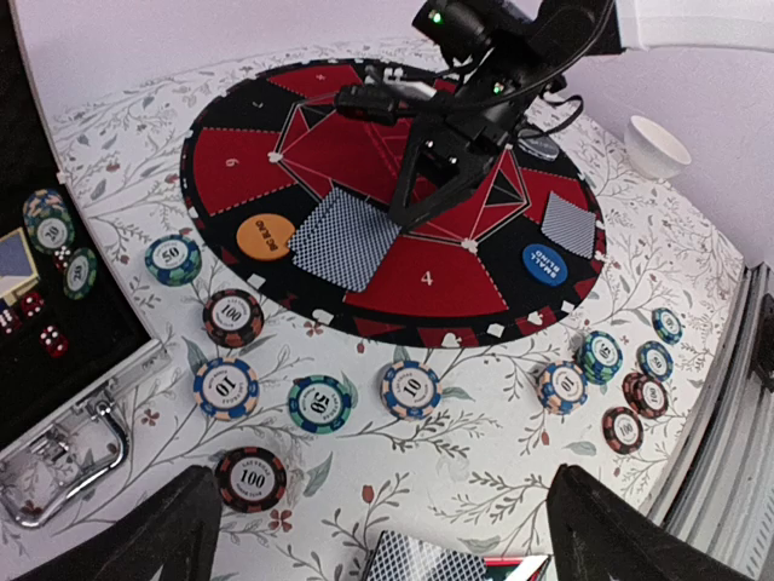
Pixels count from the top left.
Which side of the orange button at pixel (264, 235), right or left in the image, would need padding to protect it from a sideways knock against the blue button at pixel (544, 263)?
Right

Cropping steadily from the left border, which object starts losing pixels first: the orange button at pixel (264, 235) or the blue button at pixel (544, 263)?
The orange button

